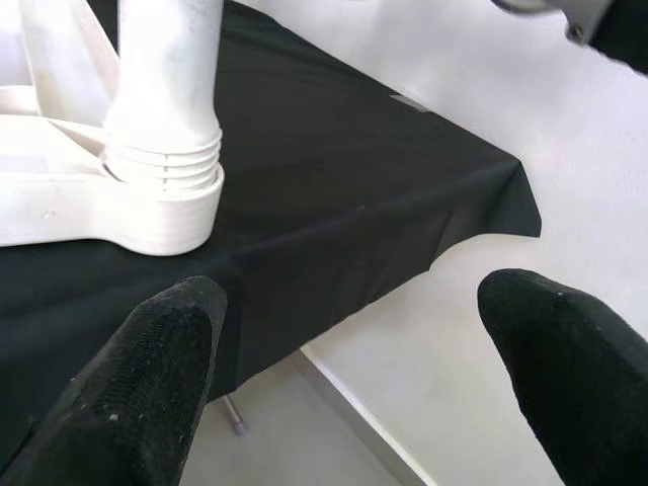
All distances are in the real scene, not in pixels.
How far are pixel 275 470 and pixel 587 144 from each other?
75.1 cm

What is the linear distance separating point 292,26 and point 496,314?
2.615ft

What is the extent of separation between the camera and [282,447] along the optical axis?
0.819 m

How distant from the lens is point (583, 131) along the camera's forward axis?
1.627 ft

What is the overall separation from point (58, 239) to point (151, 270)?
1.81 inches

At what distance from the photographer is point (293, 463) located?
805 mm

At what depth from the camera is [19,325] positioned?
0.573ft

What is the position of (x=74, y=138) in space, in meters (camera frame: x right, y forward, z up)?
(-0.127, 0.209, 0.053)

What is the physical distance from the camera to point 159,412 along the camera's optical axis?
6.3 cm

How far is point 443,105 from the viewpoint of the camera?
60.7 centimetres

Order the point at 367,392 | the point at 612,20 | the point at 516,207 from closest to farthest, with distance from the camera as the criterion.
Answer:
1. the point at 612,20
2. the point at 516,207
3. the point at 367,392

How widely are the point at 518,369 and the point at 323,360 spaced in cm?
88.0

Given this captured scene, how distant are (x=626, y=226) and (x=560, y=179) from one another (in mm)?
92

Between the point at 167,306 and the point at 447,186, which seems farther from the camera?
the point at 447,186

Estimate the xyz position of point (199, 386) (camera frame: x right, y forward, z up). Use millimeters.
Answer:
(-24, 80, -28)

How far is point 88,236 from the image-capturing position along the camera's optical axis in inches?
8.30

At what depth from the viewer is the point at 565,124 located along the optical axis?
506 mm

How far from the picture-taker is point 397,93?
2.138ft

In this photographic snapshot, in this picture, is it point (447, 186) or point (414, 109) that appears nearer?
point (447, 186)

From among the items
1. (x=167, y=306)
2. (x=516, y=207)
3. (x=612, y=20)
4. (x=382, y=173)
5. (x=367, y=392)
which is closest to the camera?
(x=167, y=306)

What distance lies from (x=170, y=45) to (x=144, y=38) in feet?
0.036

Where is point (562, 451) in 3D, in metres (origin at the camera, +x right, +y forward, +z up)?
(0.040, 0.069, -0.035)

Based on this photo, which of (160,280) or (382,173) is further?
(382,173)
